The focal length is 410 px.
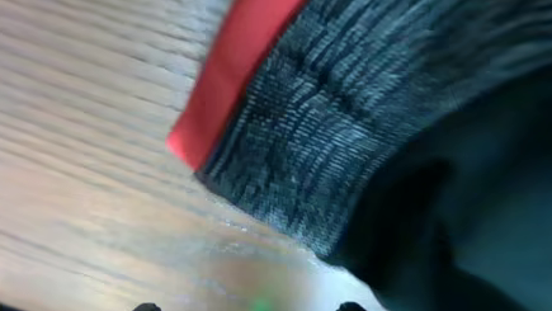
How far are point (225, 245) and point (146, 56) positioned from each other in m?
0.079

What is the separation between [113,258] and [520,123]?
0.536 feet

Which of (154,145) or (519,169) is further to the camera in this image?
(154,145)

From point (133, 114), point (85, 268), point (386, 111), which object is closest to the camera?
point (386, 111)

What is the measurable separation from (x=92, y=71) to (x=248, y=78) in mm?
43

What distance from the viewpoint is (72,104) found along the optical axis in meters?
0.111

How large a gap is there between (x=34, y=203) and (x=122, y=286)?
67 mm

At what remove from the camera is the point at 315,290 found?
0.158 m

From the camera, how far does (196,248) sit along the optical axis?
0.155 m

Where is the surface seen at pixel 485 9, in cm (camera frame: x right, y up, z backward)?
(3.4, 2.4, -7.1)

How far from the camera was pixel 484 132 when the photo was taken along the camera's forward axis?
0.086 metres

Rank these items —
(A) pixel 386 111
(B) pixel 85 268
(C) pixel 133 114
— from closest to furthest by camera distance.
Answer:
(A) pixel 386 111
(C) pixel 133 114
(B) pixel 85 268

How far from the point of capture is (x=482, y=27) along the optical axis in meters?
0.073

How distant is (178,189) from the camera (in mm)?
129

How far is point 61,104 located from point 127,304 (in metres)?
0.147

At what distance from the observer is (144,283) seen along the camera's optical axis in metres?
0.193

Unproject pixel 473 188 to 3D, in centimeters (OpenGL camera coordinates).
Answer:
(4.4, -0.8, -9.6)

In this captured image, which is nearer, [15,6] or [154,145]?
[15,6]

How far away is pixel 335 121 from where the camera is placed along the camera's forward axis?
90mm

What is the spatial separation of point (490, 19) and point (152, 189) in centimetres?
10.3

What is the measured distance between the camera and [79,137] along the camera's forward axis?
0.121 meters

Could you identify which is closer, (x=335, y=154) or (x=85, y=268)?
(x=335, y=154)

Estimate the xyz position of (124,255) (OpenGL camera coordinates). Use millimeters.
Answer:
(-66, -44, -174)
